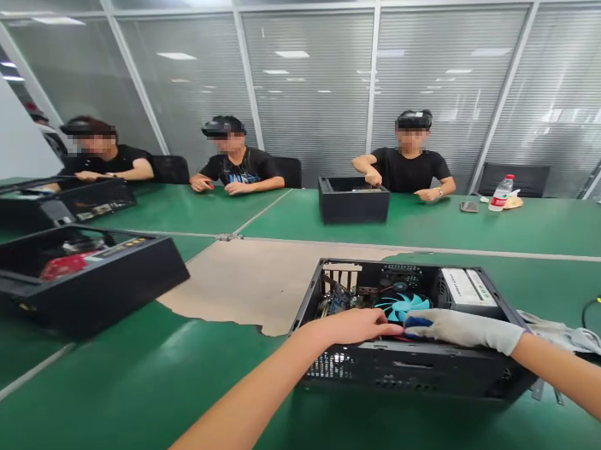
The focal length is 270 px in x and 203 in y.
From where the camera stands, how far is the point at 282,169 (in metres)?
1.981

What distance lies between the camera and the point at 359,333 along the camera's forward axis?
351 mm

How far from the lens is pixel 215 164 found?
2096 mm

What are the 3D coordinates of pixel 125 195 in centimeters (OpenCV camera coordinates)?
(-85.6, -18.6, 155.2)

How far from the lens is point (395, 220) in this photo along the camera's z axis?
1.173 meters

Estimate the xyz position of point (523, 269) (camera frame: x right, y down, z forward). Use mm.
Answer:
(795, 208, 819)

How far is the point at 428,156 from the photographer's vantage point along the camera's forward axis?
1.536 m

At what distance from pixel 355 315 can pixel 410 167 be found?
145.9 centimetres

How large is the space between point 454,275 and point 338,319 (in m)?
0.285

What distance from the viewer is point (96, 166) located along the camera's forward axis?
214.7 centimetres

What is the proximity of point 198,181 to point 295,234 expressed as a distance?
940 millimetres

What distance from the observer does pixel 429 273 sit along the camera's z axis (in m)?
0.540

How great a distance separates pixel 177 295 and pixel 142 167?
5.284ft

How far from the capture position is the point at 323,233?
113.3 centimetres

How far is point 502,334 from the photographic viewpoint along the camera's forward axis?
0.289 metres

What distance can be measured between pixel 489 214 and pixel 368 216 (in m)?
0.680

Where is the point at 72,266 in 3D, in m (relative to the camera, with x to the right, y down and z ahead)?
(-0.566, 0.145, 0.788)
